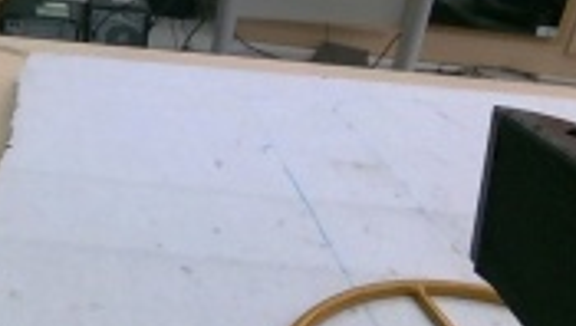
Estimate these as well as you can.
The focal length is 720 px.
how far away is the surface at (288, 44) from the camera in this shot ~290.9 cm
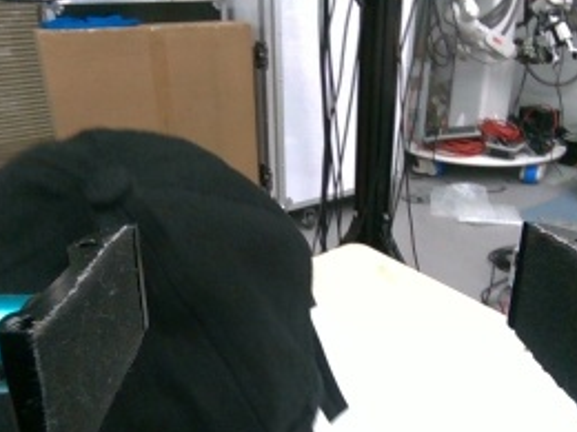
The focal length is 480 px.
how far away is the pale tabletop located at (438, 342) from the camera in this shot ~47.2 cm
